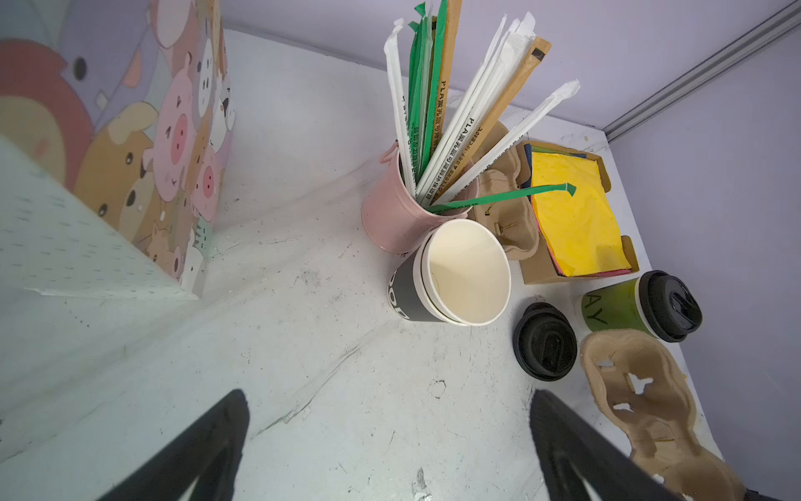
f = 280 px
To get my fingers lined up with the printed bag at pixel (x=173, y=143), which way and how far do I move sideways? The arm's lateral step to align the jaws with the printed bag at pixel (x=173, y=143) is 12.4 centimeters left.
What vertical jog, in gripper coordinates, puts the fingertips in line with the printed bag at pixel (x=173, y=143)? The gripper's vertical error to the printed bag at pixel (x=173, y=143), expressed in its own frame, is 6.5 centimeters up.
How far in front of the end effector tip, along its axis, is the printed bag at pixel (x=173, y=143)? To be level with the printed bag at pixel (x=173, y=143), the gripper must still advance 10.4 centimeters.
